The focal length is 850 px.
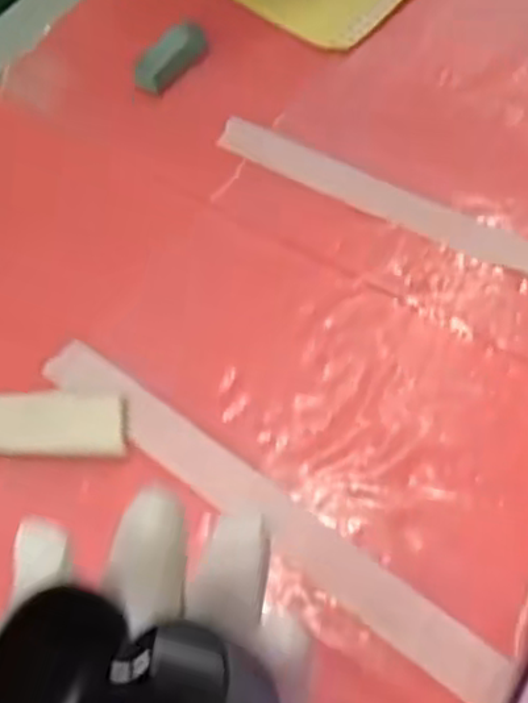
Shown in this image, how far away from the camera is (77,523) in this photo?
1.077 feet

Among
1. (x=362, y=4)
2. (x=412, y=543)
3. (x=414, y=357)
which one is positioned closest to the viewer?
(x=412, y=543)

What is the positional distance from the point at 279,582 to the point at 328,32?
10.75 inches

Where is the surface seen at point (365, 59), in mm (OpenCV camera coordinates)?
(51, -146, 415)

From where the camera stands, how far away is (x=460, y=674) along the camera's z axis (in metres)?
0.29

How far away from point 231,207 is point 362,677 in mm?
202

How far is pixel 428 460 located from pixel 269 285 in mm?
100

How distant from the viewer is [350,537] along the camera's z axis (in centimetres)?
31.4

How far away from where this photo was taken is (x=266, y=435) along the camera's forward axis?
0.33m

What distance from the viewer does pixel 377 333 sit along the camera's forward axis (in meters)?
0.35

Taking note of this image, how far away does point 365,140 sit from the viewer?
0.40 meters

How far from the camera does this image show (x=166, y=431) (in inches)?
13.27

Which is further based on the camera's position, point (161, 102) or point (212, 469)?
point (161, 102)

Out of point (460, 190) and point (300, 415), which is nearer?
point (300, 415)

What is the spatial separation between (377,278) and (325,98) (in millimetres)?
104

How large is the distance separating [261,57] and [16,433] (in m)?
0.22

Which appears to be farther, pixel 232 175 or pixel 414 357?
pixel 232 175

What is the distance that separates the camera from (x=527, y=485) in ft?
1.04

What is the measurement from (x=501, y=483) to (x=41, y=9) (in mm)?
342

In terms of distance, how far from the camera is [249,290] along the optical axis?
0.36 m

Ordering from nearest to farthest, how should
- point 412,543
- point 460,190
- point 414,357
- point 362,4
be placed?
1. point 412,543
2. point 414,357
3. point 460,190
4. point 362,4

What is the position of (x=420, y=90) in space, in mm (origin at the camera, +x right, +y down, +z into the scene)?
(76, -127, 405)

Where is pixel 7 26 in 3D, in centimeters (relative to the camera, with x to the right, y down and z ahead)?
(-13.6, -17.2, 44.7)
